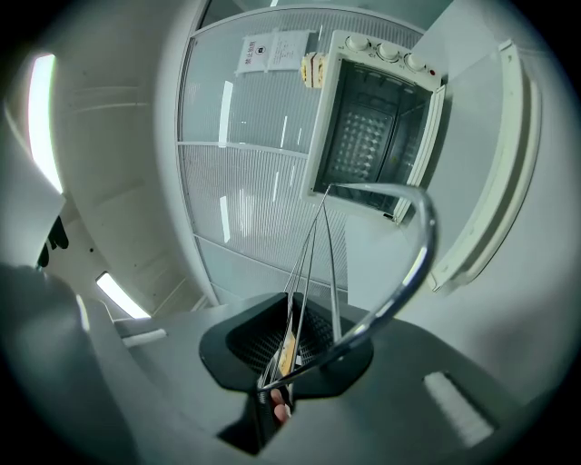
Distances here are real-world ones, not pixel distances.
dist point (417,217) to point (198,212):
67.3 inches
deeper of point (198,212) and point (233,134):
point (198,212)
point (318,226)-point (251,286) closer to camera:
point (318,226)
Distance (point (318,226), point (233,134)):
36.0 inches
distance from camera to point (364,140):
15.8 inches
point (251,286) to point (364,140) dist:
75.0 inches
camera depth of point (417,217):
9.2 inches
